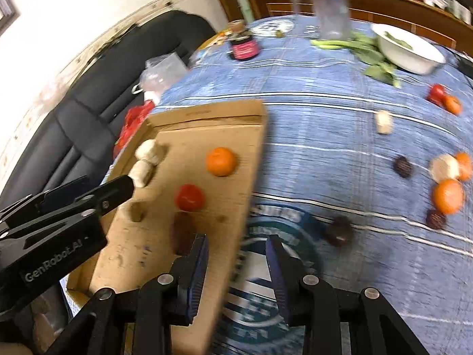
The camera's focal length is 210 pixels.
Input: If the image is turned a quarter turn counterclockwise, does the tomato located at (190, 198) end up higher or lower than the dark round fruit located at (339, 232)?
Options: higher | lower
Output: lower
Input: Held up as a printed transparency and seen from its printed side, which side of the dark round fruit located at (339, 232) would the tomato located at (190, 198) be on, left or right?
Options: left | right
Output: left
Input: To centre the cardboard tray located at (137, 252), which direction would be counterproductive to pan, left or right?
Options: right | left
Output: right
